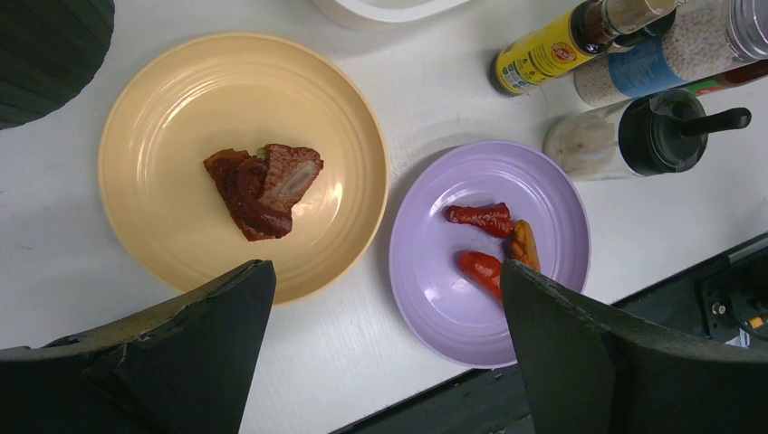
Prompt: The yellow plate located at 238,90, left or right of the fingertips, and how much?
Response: Centering the tool tip on the yellow plate located at 238,90 calls for a sideways translation of 4.5 inches left.

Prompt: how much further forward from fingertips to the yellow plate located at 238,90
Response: The along-axis distance from the fingertips to the yellow plate located at 238,90 works out to 7.2 inches.

